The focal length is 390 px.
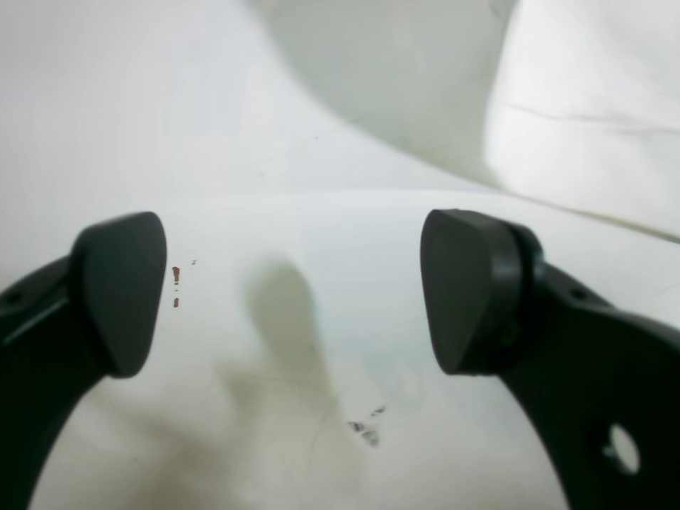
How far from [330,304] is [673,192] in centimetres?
18.0

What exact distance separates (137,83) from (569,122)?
10.70 inches

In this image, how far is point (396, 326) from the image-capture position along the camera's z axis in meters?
0.188

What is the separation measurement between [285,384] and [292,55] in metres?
0.210

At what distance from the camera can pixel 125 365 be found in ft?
0.262

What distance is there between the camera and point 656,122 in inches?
8.67

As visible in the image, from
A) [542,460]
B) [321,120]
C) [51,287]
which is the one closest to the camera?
[51,287]

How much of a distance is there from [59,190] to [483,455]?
27.2cm

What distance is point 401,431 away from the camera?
0.171 meters

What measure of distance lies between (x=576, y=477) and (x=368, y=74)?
0.773 ft

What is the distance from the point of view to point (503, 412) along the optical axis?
0.566ft

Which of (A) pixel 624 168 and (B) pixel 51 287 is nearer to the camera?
(B) pixel 51 287

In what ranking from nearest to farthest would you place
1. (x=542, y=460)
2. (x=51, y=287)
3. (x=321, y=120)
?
(x=51, y=287) → (x=542, y=460) → (x=321, y=120)

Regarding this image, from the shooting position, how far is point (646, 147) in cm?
21.6

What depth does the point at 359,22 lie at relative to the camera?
0.265m

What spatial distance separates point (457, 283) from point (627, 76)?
0.228 metres

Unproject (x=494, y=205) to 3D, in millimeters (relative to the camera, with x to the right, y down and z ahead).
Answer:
(79, -25, 209)

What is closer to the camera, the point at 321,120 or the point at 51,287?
the point at 51,287

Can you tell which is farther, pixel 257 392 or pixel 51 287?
pixel 257 392

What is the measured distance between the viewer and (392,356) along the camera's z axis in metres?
0.183

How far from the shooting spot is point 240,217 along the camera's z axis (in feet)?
0.700

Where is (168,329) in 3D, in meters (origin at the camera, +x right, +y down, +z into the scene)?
(-0.089, 0.039, 0.191)

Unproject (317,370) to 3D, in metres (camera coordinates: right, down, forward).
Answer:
(-0.011, 0.055, 0.181)
